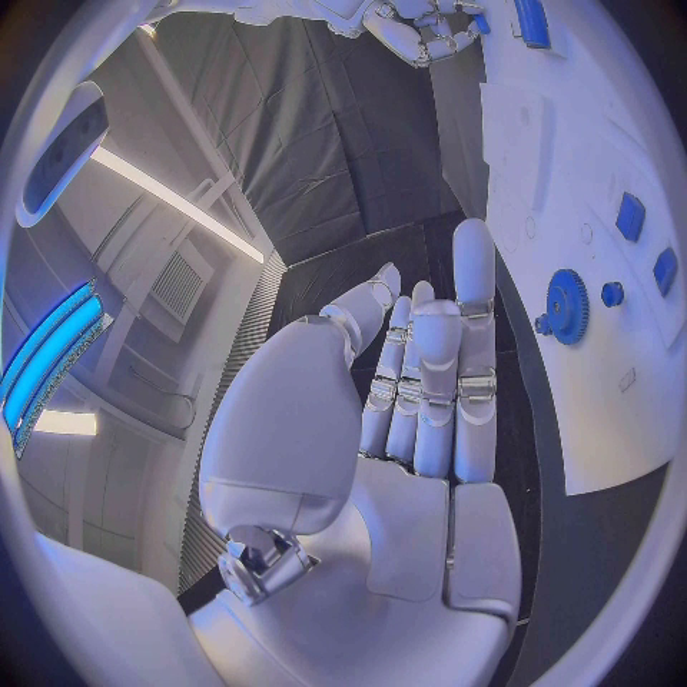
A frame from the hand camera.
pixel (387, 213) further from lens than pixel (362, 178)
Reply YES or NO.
YES
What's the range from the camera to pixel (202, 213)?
104.1 cm
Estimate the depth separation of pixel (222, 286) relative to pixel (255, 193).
69.2 cm
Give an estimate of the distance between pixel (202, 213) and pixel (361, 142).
113.3 cm
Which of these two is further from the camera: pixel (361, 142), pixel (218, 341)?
Pixel (218, 341)
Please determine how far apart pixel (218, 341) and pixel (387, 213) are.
163.2 cm
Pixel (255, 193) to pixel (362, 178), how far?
71.9 cm
